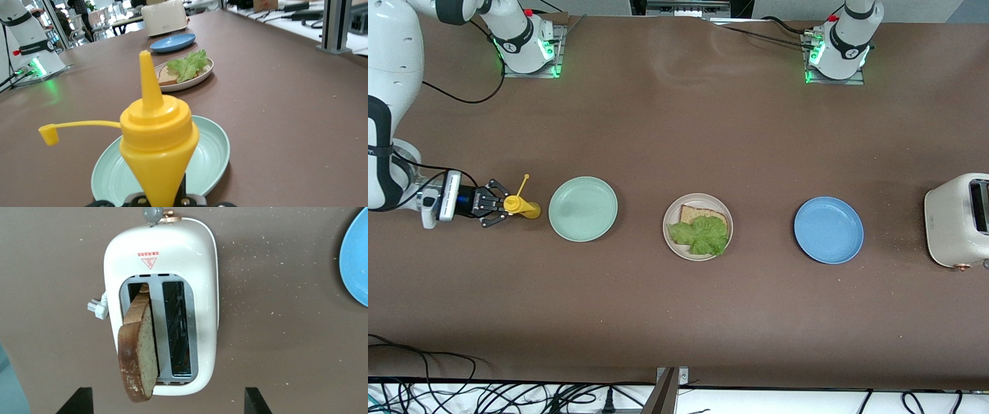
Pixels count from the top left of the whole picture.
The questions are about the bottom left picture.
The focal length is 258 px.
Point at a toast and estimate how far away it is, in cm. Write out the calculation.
Position in the image: (140, 353)
Endpoints: (131, 303), (142, 402)
Size in the image = √((142 − 131)² + (402 − 303)²) = 100 px
Actual size ≈ 10.7 cm
Depth = focal length × actual size ÷ size in the image = 258 × 10.7 ÷ 100 = 27.6 cm
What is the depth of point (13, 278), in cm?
49.5
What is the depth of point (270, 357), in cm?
48.6
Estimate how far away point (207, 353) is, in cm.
31.7
